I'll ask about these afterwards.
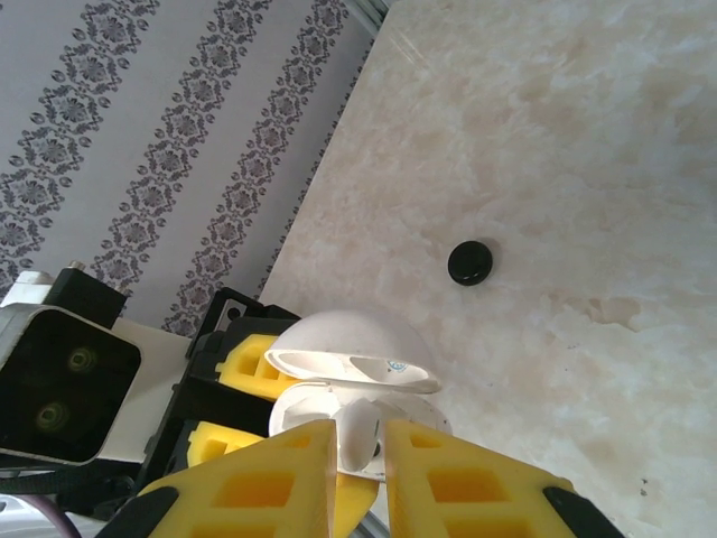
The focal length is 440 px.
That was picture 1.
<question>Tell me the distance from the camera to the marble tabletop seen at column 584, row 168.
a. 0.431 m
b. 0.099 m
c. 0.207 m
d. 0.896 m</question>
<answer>a</answer>
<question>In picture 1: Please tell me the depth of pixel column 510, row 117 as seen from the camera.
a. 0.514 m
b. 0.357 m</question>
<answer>a</answer>
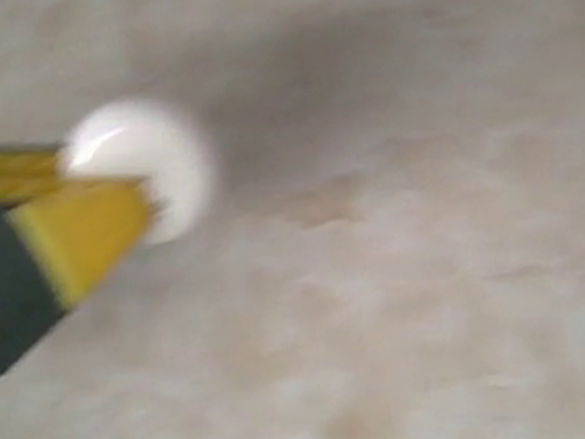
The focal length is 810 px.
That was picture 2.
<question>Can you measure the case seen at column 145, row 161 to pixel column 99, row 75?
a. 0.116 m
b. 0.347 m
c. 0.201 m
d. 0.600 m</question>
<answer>b</answer>
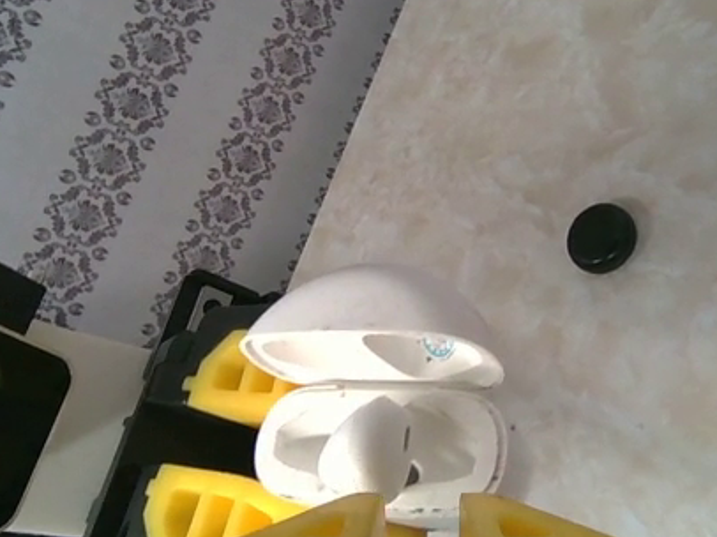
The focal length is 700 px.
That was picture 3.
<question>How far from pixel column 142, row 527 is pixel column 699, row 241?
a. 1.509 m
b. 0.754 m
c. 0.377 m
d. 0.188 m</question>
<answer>c</answer>
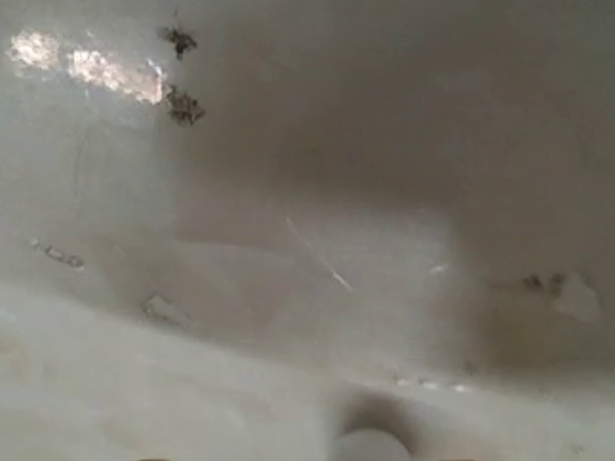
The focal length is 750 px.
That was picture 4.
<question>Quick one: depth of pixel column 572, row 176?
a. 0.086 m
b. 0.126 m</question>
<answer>a</answer>
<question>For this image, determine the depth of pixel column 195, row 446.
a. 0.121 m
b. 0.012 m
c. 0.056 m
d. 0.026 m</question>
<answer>a</answer>
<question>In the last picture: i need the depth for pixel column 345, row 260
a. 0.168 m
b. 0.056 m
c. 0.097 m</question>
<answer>c</answer>
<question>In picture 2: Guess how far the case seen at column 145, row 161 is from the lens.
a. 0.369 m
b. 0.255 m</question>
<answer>b</answer>
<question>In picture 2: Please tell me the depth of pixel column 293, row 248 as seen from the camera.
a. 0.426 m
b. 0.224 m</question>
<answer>a</answer>
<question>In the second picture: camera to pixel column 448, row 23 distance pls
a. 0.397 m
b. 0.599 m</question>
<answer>a</answer>
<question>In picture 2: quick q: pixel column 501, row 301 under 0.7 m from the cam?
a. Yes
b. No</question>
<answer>a</answer>
